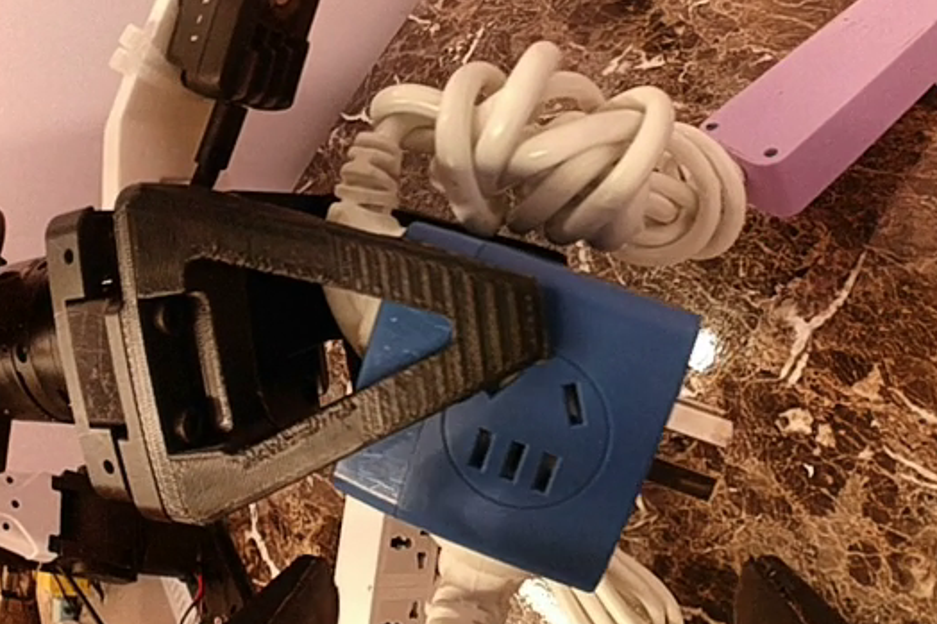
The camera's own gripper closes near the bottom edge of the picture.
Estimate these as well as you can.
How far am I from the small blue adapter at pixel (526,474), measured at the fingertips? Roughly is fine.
2cm
